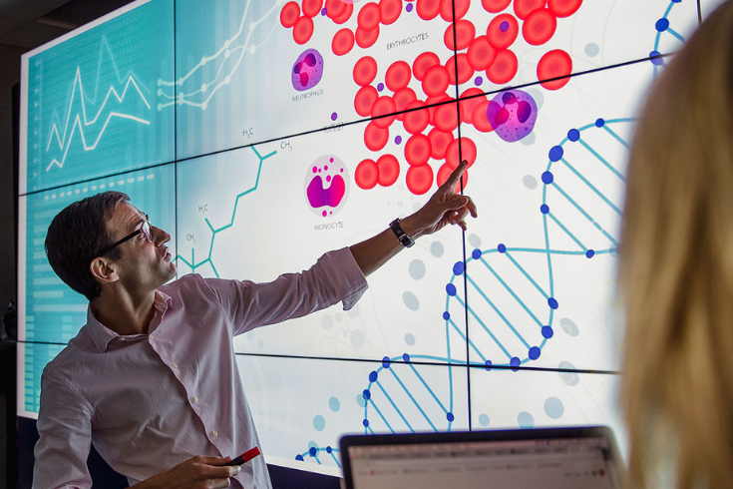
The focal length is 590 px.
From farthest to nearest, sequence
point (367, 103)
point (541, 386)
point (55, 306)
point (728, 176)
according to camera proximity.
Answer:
point (55, 306) → point (367, 103) → point (541, 386) → point (728, 176)

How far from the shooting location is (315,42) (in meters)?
2.14

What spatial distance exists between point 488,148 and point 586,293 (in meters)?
0.50

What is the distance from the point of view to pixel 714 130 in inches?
14.7

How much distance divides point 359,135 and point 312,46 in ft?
1.34

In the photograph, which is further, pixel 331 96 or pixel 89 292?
pixel 331 96

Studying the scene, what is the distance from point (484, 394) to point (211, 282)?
86 centimetres

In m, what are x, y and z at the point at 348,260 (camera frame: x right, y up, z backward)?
(-0.05, -0.05, -1.68)

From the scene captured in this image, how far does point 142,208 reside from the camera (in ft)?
8.93

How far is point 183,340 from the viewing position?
1641 mm

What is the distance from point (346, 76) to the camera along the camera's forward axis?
2.06 m

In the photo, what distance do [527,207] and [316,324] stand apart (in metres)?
0.88

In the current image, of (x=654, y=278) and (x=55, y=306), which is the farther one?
(x=55, y=306)

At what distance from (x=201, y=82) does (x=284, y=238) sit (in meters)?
0.83

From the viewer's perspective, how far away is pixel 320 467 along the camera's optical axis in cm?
211

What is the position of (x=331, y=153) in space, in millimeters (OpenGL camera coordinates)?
(-123, 321, -2088)

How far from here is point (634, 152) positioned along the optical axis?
0.43 meters

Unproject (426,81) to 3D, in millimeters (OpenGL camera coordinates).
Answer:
(188, 512, -1865)

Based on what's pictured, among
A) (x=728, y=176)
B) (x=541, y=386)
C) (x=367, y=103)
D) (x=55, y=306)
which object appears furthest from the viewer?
(x=55, y=306)

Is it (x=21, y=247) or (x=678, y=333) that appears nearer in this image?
(x=678, y=333)

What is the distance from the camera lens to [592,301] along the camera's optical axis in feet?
5.03

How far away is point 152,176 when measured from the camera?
2.70m

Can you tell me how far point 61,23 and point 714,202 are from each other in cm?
403
